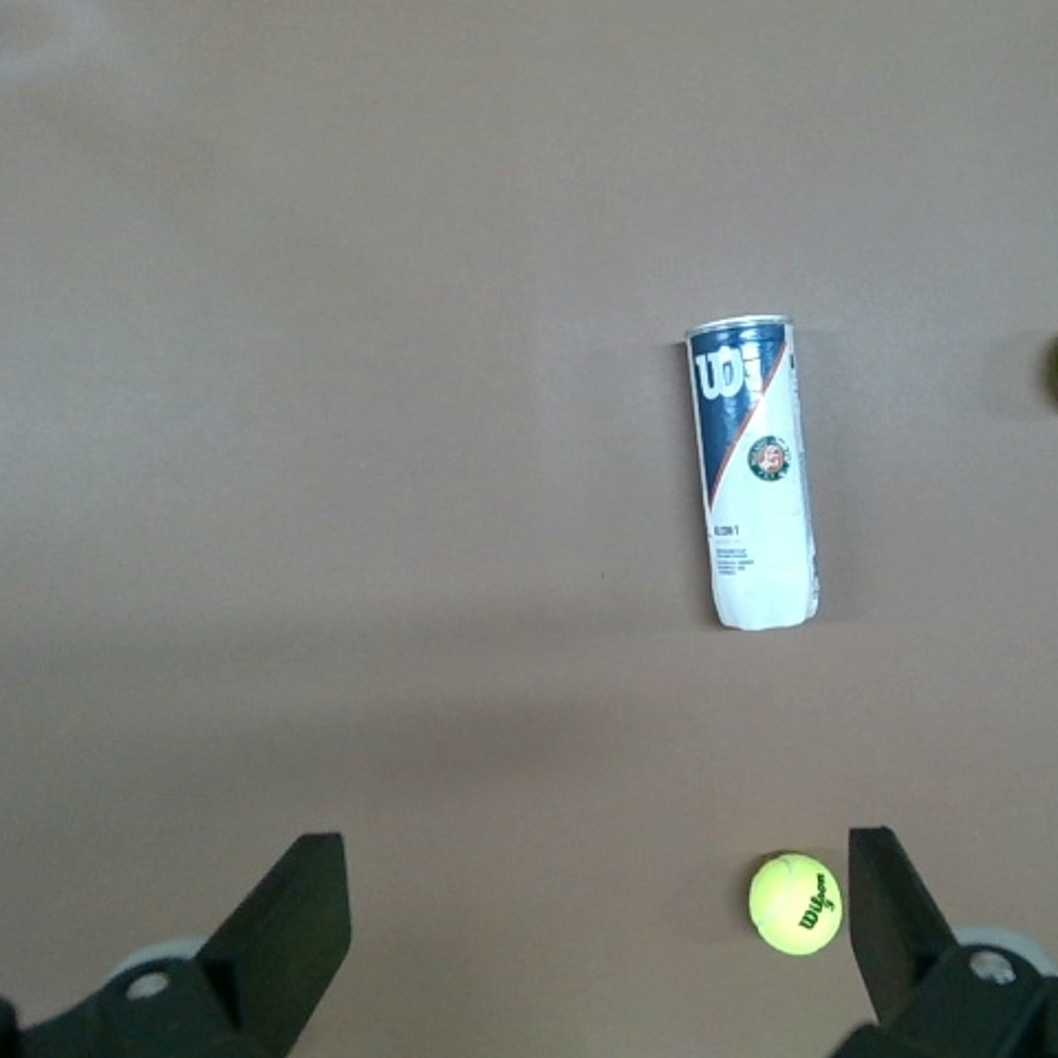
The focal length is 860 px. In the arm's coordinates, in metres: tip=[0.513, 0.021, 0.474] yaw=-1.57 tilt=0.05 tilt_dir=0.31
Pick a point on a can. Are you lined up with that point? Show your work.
Can: at (746, 353)
Going straight down, the gripper lands at: (645, 570)
Offset right in the picture ≈ 0.069 m
Offset up in the picture ≈ 0.151 m
Picture right, in the arm's axes = (cos(yaw), sin(yaw)) = (cos(-1.57), sin(-1.57)) = (0.001, -1.000)
Picture up, in the arm's axes = (-sin(yaw), cos(yaw)) = (1.000, 0.001)
Move = offset right × picture right + offset up × picture up = 0.069 × (0.001, -1.000) + 0.151 × (1.000, 0.001) = (0.151, -0.069) m
Goal = tip + move = (0.513, 0.021) + (0.151, -0.069) = (0.664, -0.048) m
Distance to move = √(0.151² + (-0.069)²) = 0.166 m
Lined up (within 0.02 m)? 0.166 ≥ 0.02, so no
